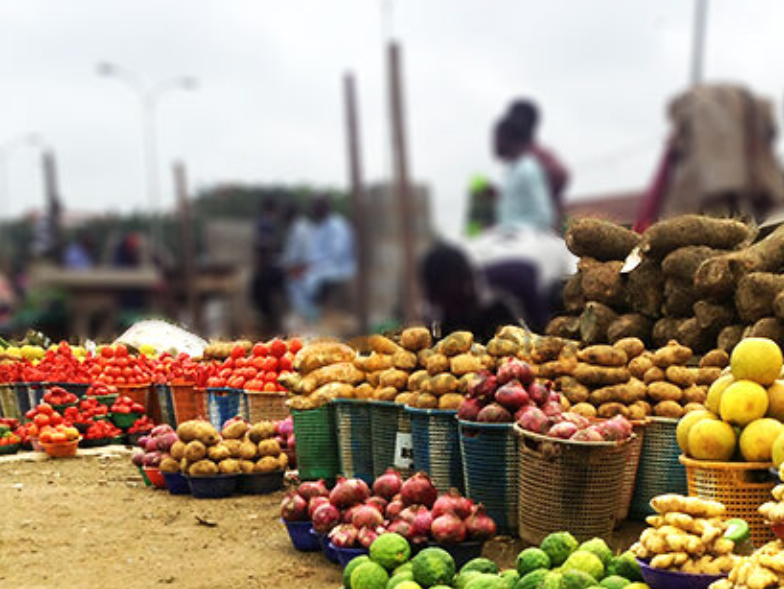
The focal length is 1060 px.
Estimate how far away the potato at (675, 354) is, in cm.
627.0
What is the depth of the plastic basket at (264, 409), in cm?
868.0
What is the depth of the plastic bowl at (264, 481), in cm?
769.1
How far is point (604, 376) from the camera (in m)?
6.047
